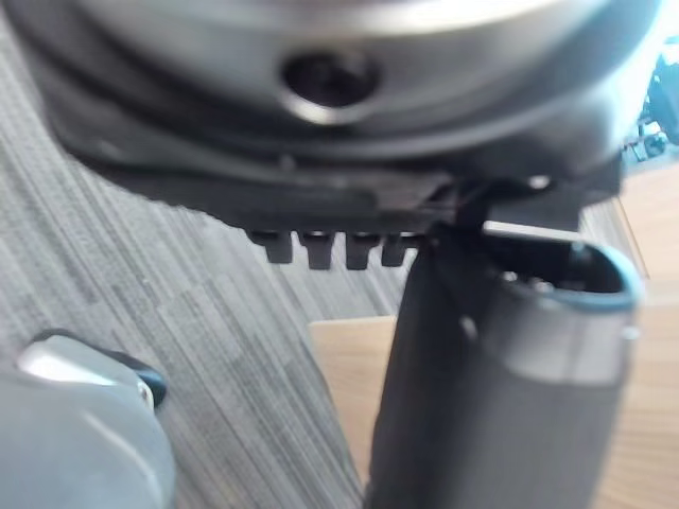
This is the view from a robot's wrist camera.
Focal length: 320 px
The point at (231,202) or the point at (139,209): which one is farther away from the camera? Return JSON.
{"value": "point at (139,209)"}

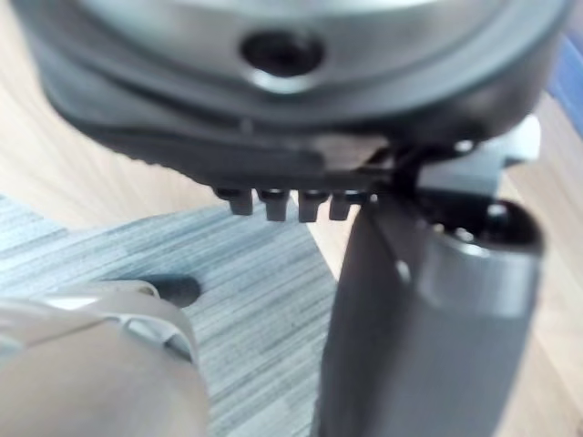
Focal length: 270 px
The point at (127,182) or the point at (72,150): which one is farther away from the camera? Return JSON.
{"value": "point at (127,182)"}

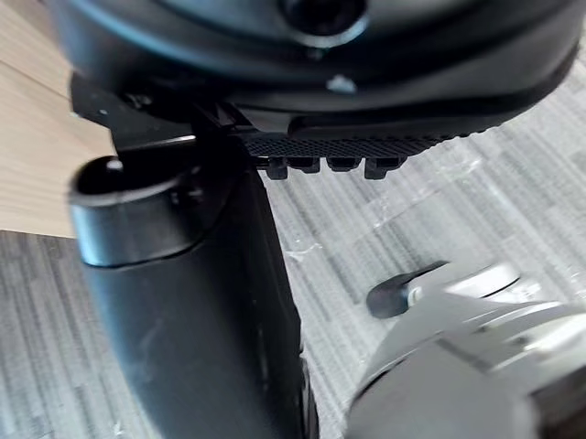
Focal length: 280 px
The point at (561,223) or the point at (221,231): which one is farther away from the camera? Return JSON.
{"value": "point at (561,223)"}

